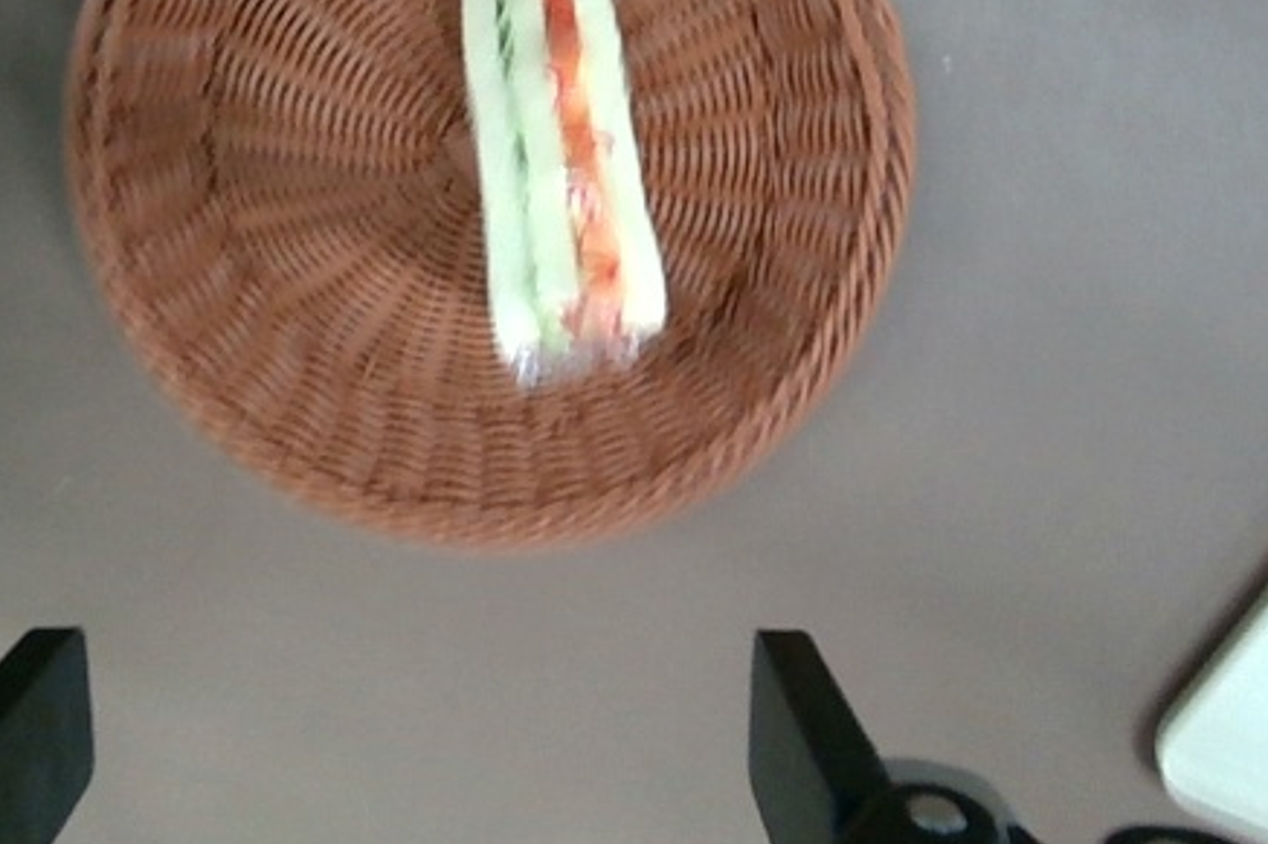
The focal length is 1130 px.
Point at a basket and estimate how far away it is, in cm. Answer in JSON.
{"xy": [277, 189], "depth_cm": 44.0}
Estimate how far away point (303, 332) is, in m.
0.46
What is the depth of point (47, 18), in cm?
43.3
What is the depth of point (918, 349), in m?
0.47
